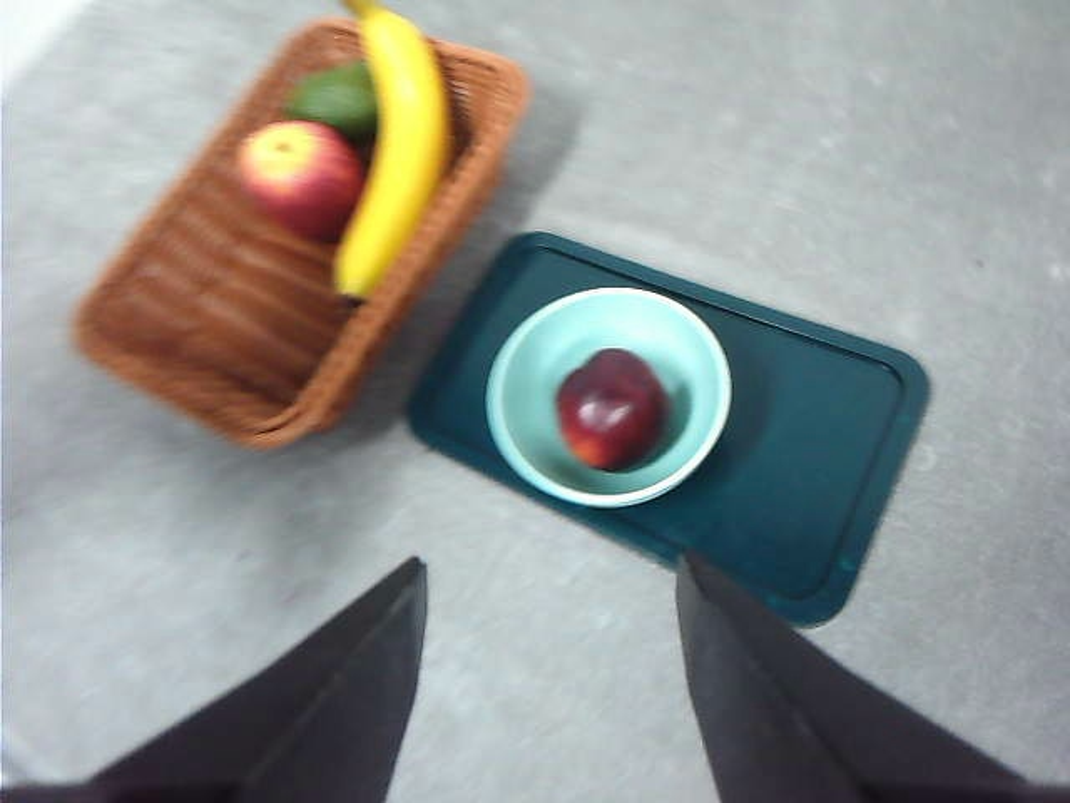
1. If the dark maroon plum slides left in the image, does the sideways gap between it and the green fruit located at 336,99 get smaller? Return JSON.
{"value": "yes"}
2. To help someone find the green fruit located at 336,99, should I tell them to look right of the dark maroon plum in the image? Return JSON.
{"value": "no"}
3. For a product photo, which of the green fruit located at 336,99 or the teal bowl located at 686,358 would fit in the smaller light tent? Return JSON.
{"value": "the green fruit"}
